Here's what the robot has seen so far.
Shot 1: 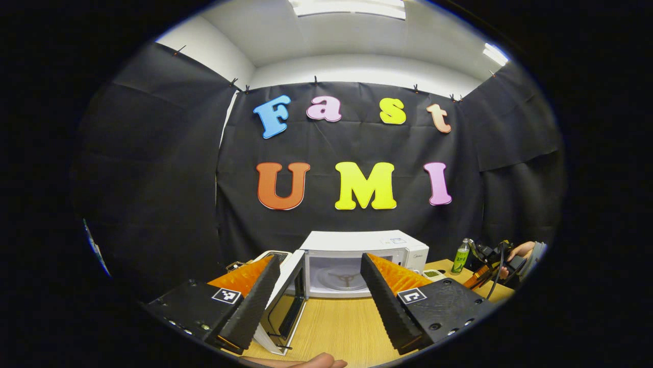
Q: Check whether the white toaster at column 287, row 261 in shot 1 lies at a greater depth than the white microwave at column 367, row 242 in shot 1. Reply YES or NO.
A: NO
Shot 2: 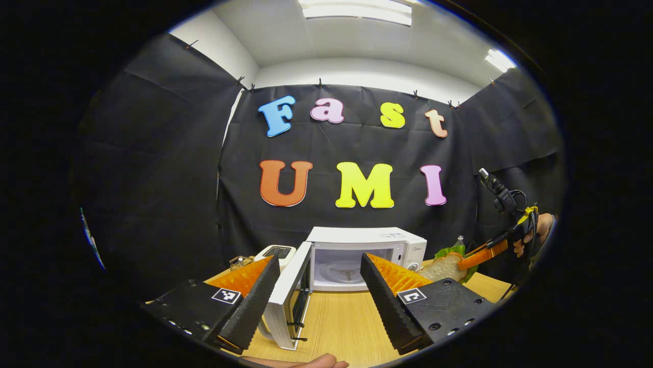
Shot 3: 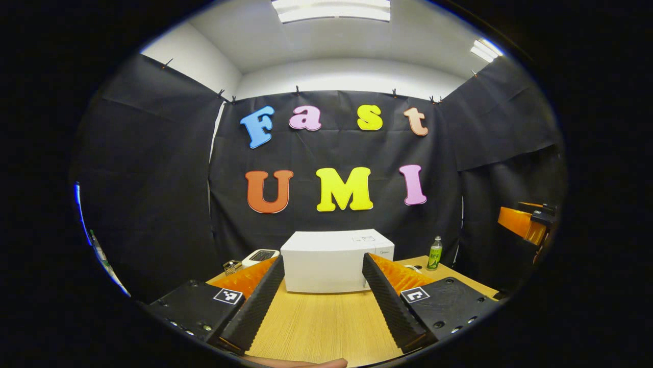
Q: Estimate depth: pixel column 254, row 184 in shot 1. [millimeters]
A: ~866 mm
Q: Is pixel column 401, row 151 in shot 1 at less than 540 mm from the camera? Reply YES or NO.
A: NO
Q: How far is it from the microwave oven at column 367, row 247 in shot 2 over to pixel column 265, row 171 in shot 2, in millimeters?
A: ~721 mm
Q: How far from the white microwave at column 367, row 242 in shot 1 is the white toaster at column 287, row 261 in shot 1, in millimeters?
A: ~267 mm
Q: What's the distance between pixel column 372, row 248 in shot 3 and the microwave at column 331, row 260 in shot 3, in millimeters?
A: ~144 mm
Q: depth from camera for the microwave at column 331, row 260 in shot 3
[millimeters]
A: ~489 mm
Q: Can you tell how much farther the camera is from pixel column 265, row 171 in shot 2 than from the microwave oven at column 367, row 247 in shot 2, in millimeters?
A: ~454 mm
